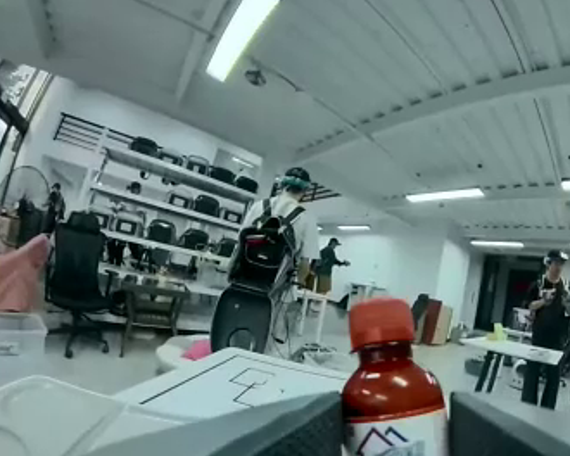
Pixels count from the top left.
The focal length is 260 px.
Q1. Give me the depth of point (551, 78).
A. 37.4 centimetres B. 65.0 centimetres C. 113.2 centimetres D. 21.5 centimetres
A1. C.

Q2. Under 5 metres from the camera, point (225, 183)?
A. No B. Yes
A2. B.

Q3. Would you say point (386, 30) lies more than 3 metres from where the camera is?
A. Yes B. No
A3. B.

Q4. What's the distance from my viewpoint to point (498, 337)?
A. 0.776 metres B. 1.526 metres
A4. B.

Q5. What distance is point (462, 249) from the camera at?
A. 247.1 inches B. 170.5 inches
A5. B.

